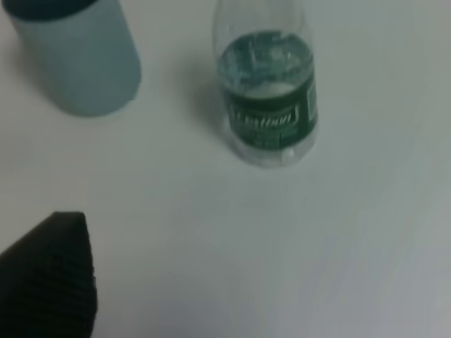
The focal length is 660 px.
Which one is less far from the gripper tips: the bottle located at x=264, y=53 or the cup located at x=60, y=2?
bottle
